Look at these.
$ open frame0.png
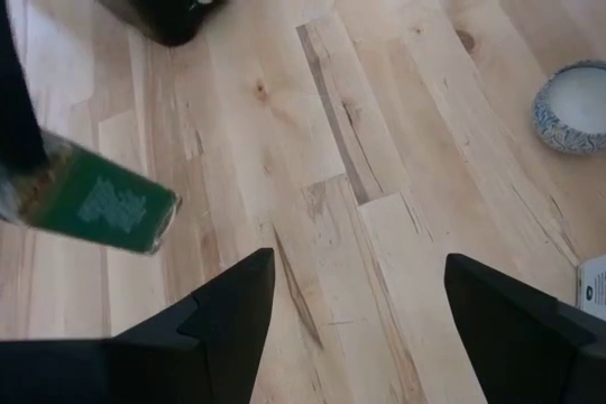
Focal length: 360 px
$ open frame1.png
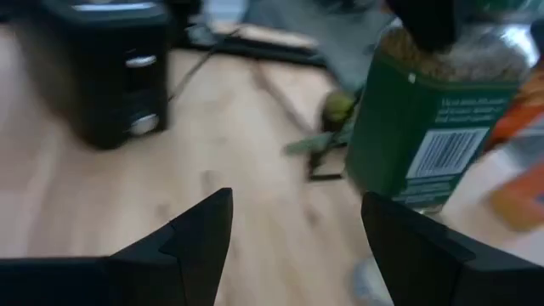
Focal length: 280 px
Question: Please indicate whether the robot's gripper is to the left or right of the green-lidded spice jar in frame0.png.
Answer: right

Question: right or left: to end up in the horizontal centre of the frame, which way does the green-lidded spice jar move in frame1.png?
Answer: left

